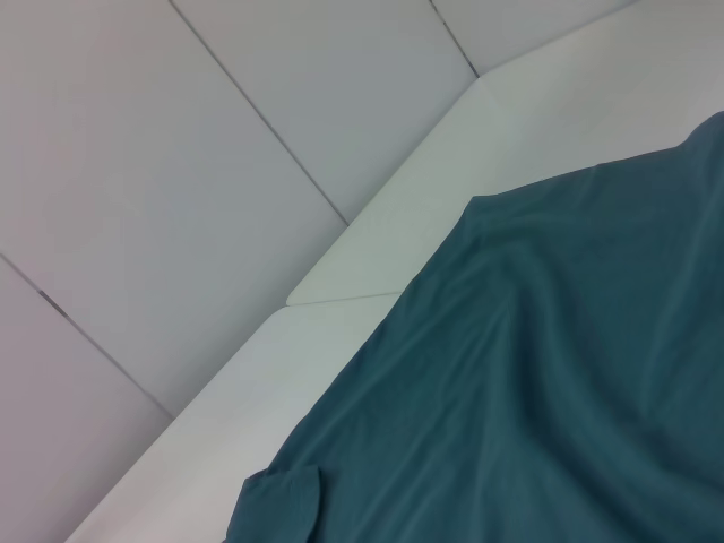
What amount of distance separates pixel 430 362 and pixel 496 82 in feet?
2.28

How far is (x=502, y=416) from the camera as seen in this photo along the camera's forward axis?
46.2cm

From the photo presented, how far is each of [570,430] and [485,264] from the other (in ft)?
0.85

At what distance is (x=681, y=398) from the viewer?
38.8cm

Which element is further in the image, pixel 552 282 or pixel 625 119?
pixel 625 119

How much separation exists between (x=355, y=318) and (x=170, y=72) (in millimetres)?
454

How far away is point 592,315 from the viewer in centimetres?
49.7

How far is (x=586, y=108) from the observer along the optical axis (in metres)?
0.81

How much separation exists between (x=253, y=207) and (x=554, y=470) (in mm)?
715

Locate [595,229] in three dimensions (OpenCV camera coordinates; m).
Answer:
(0.193, -0.039, 0.587)

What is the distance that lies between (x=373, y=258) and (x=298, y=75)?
0.34 metres

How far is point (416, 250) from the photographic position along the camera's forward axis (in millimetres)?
814

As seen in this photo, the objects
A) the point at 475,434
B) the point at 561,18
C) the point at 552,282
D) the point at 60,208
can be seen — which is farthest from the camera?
the point at 561,18

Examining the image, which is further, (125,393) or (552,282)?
(125,393)

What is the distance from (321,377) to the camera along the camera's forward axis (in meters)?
0.72

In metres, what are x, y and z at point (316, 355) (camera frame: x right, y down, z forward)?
(-0.059, 0.092, 0.769)

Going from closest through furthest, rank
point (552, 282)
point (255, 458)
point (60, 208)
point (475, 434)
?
point (475, 434)
point (552, 282)
point (255, 458)
point (60, 208)

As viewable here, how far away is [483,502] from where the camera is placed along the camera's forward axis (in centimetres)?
41.5

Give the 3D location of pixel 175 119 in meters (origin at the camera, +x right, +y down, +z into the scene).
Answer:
(-0.269, -0.216, 0.962)

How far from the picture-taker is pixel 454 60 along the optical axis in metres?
1.19

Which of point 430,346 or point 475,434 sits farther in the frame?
point 430,346

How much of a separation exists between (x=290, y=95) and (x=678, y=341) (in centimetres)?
75.8

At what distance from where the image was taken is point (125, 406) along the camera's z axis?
93.5 cm
